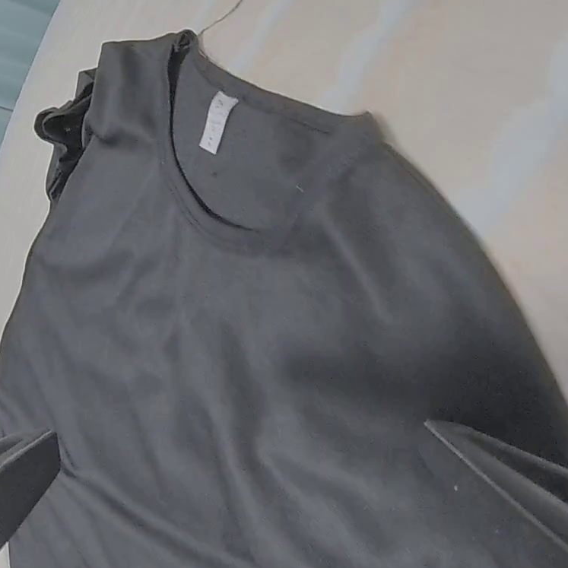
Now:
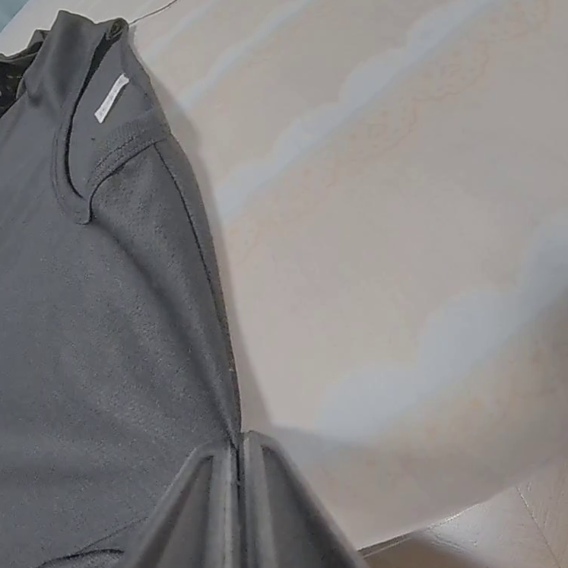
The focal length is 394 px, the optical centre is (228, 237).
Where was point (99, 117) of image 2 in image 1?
[209, 146]
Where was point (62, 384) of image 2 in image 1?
[305, 463]
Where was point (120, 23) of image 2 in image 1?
[187, 36]
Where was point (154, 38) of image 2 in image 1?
[238, 45]
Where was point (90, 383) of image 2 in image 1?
[347, 458]
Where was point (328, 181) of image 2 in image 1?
out of view
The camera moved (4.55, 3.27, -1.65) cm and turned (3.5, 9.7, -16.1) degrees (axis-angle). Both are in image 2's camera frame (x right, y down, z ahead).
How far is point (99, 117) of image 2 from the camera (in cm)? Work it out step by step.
Same point in image 1: (209, 146)
Lens distortion: too large to triangulate
Depth ≈ 21.3 cm
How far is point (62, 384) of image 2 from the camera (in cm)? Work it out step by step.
Same point in image 1: (305, 463)
Lens distortion: too large to triangulate
Depth ≈ 13.9 cm
